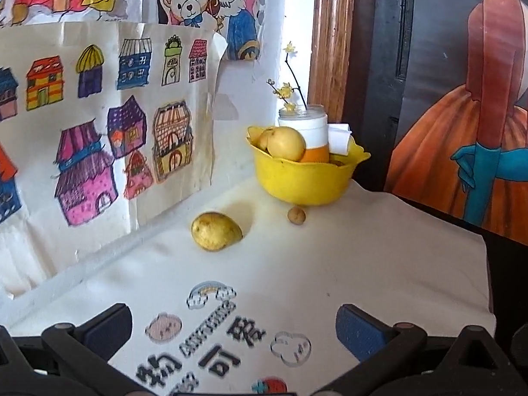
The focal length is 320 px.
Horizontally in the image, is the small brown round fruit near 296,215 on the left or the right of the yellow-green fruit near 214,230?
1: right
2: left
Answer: 1: right
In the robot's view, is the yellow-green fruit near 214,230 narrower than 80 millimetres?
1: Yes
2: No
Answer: 1: Yes
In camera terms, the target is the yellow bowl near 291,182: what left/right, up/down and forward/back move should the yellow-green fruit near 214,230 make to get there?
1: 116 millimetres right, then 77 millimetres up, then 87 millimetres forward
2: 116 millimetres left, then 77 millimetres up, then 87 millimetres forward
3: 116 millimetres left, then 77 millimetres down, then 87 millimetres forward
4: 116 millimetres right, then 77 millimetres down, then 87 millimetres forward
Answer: 1: 116 millimetres right, then 77 millimetres up, then 87 millimetres forward
